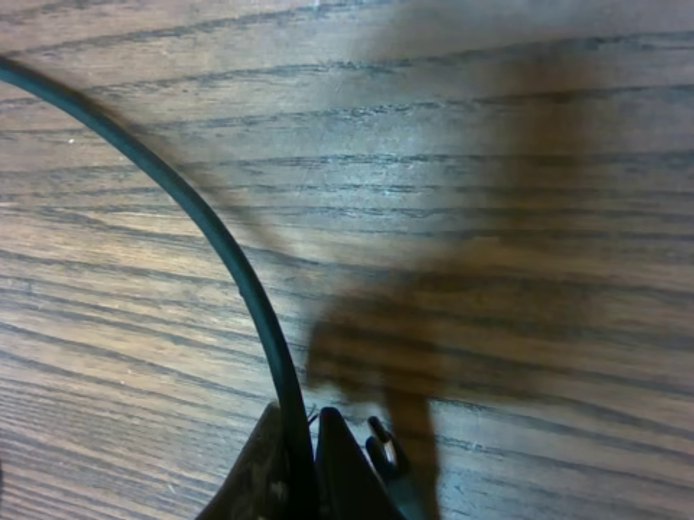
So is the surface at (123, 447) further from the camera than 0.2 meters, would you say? nope
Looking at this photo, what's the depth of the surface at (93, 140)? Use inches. 4
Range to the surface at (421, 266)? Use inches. 4
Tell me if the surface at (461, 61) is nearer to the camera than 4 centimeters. nope
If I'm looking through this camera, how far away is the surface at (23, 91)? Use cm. 10
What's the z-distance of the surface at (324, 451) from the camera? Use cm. 7
